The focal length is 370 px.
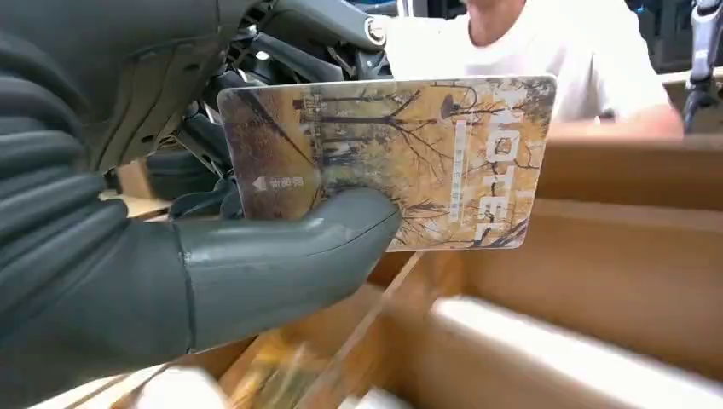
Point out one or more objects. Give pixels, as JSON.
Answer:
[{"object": "card", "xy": [410, 145]}]

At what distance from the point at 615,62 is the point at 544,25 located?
13.6cm

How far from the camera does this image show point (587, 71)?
24.79 inches

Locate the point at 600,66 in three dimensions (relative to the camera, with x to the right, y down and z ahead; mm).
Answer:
(403, -234, 613)

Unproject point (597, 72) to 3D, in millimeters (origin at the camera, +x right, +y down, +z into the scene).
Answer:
(401, -228, 620)

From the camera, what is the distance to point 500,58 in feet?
2.313

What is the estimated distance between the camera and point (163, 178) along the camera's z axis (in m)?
0.835

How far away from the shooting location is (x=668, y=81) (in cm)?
199.2

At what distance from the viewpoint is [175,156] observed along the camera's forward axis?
0.771m

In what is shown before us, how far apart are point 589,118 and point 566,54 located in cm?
11.8

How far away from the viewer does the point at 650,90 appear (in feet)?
1.909

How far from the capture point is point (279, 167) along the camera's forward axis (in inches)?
4.88

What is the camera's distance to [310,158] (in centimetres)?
12.3
